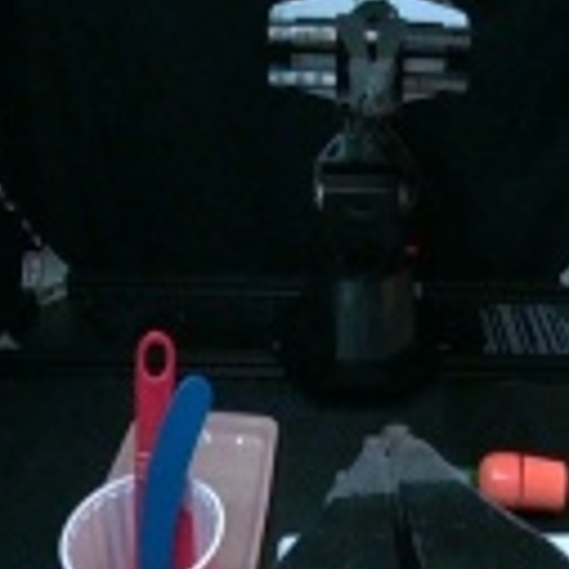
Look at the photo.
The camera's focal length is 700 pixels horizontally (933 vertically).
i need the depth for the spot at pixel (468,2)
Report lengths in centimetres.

75.8 centimetres

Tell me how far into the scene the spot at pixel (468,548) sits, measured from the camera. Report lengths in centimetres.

9.1 centimetres

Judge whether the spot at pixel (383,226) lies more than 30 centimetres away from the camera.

yes

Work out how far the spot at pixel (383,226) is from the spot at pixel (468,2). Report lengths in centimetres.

22.8 centimetres

